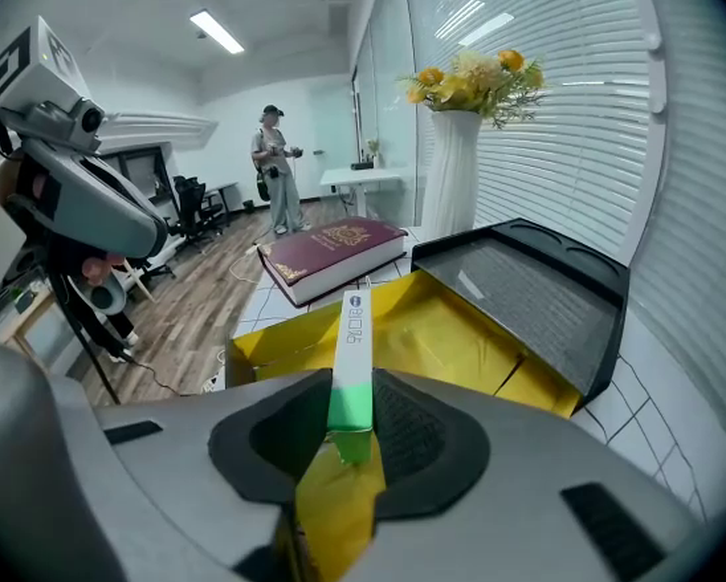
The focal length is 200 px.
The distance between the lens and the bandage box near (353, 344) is 0.13 m.
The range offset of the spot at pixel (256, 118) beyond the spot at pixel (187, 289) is 1.13 m.
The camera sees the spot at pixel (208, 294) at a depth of 1.58 m.
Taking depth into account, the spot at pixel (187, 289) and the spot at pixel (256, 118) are 3.54 m apart.
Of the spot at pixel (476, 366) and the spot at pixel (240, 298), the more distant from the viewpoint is the spot at pixel (240, 298).
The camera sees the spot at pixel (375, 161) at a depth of 1.84 m.
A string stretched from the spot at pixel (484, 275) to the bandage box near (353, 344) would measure 0.16 m.
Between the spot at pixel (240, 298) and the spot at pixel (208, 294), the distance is 0.40 m.
